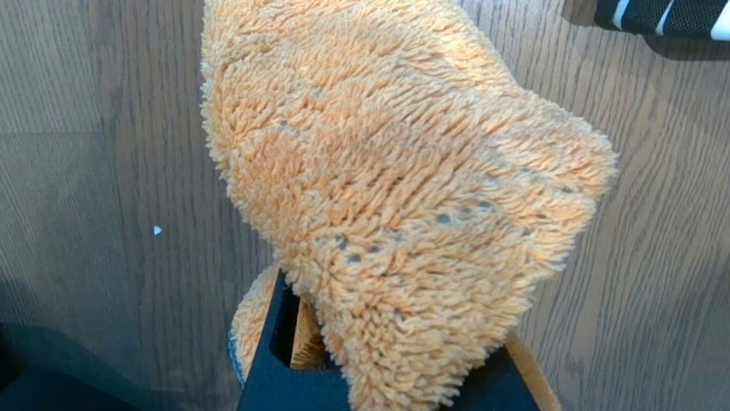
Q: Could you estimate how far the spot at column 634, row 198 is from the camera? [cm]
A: 45.1 cm
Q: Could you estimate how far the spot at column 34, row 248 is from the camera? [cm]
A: 43.9 cm
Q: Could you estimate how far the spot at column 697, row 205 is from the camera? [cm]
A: 45.8 cm
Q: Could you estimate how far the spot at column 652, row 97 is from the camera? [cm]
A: 41.9 cm
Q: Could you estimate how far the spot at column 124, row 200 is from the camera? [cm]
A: 42.6 cm
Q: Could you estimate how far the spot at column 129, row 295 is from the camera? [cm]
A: 45.9 cm
